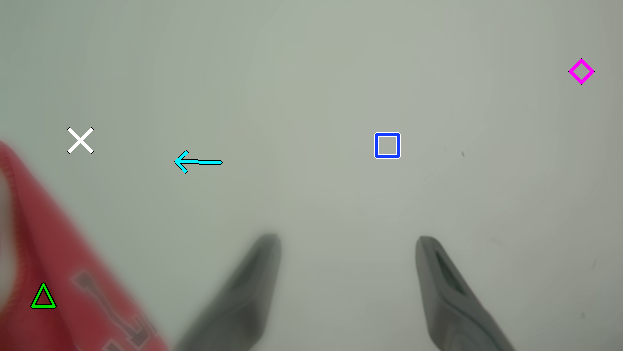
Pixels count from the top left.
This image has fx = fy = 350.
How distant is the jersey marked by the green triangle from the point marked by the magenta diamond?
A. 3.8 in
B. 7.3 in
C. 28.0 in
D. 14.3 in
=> C
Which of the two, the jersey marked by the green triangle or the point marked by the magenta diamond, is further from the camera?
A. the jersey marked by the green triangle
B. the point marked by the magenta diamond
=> B
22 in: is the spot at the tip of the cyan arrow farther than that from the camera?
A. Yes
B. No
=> A
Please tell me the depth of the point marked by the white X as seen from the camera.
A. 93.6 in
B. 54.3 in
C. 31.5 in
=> C
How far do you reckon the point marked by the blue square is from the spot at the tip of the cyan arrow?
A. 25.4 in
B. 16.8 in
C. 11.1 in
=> B
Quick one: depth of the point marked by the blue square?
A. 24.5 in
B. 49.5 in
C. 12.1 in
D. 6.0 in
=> A
